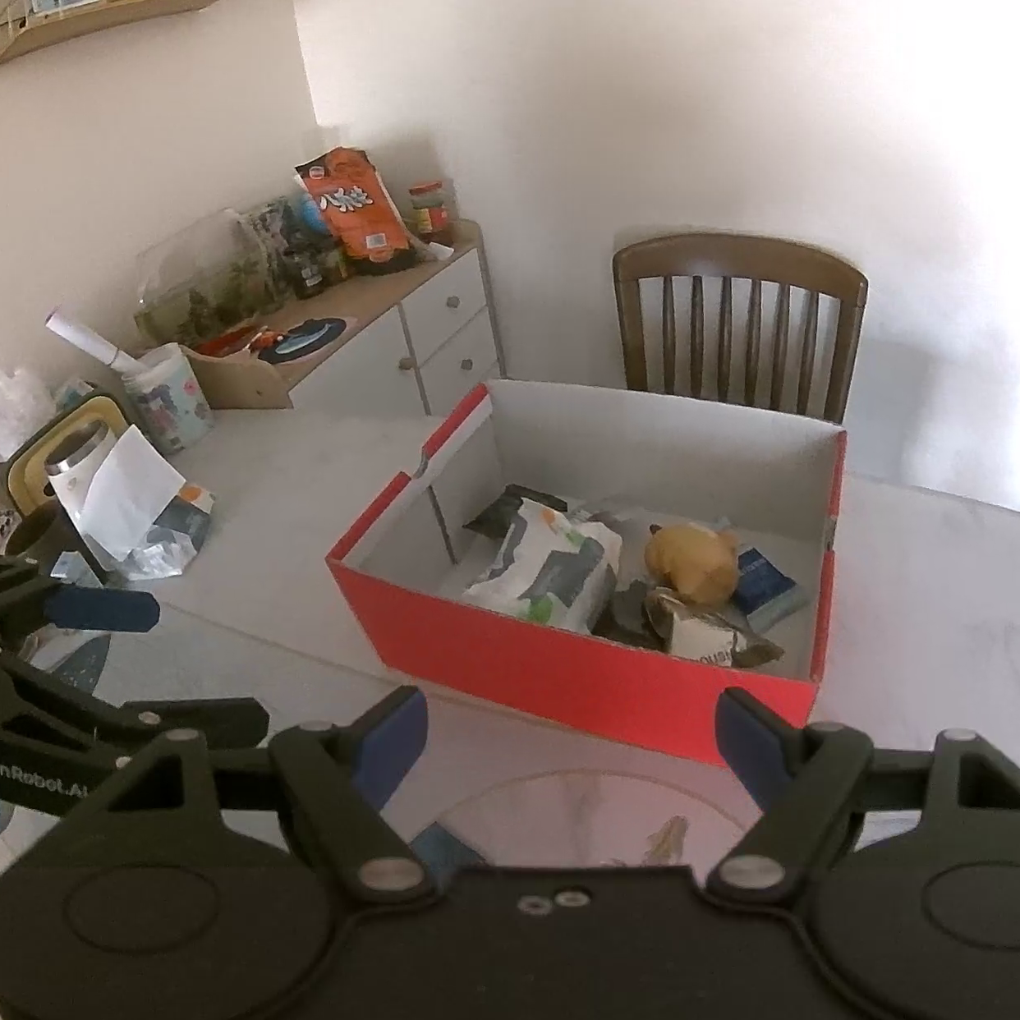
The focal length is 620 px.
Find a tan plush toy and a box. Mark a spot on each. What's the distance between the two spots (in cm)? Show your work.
Tan plush toy: pixel (694, 558), depth: about 36.7 cm
Box: pixel (676, 458), depth: about 42.3 cm
Gap across the image: about 7.0 cm
Depth gap = 42.3 - 36.7 = 5.6 cm
Distance = sqrt(gap across the image^2 + depth gap^2) = sqrt(7.0^2 + 5.6^2) = 9.0 cm
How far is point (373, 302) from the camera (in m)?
0.840
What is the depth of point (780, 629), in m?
0.381
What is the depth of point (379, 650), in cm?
37.5
